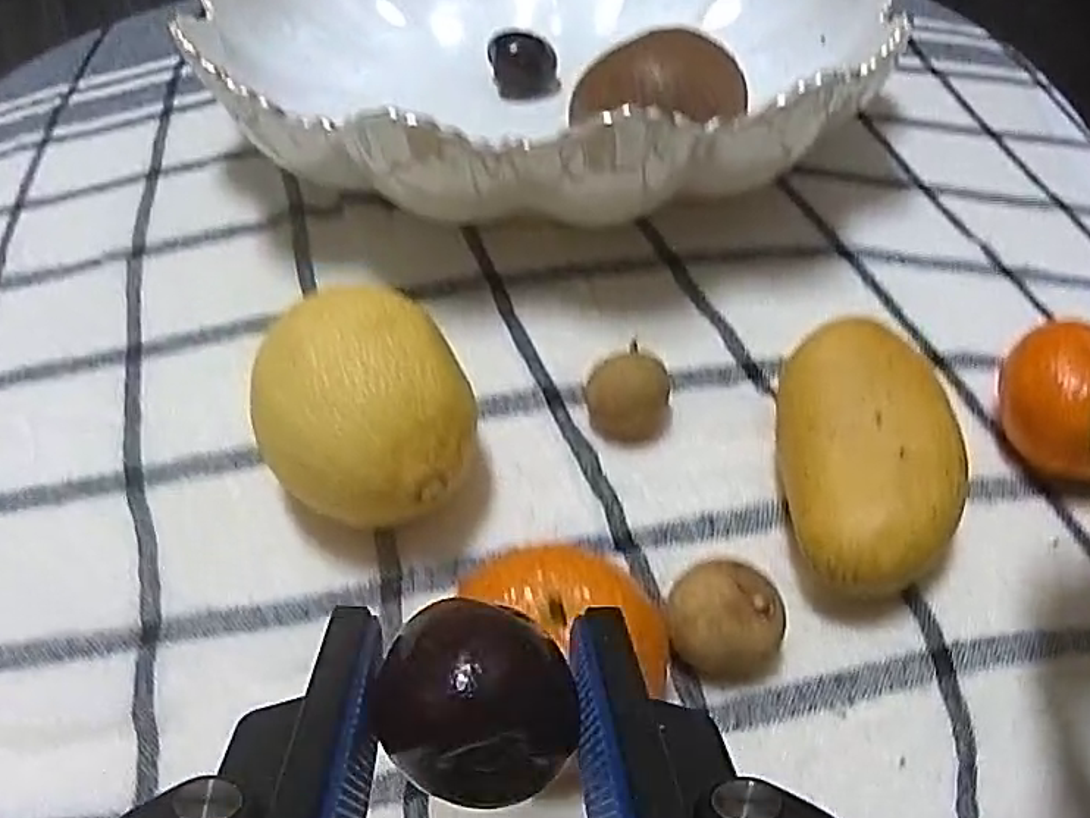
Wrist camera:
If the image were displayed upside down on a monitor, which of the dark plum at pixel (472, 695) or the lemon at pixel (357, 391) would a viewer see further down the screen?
The lemon
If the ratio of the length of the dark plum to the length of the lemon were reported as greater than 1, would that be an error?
Yes
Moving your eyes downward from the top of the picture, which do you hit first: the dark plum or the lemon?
The lemon
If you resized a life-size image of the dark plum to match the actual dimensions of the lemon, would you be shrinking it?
No
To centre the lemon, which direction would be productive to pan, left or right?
Left
